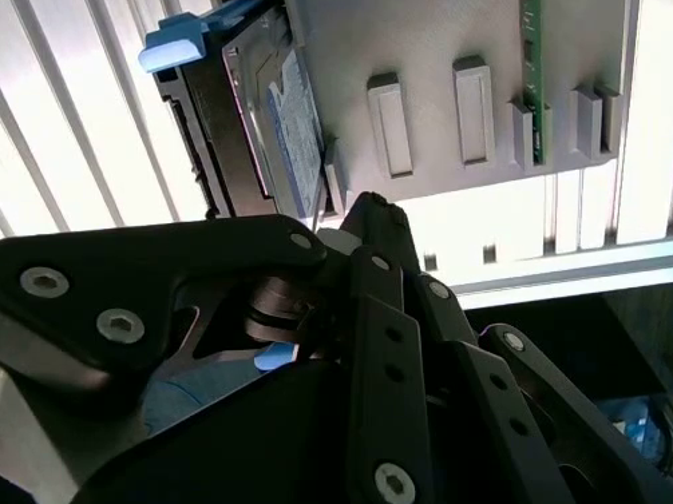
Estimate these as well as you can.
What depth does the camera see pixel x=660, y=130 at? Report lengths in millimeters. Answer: 309 mm
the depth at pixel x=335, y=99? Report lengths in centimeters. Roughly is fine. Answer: 30 cm
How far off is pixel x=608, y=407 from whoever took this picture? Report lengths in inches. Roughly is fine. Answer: 42 in
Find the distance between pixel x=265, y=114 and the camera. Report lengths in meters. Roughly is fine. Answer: 0.17 m
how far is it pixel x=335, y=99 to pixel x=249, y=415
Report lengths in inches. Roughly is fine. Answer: 10 in
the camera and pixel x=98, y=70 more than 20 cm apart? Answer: yes
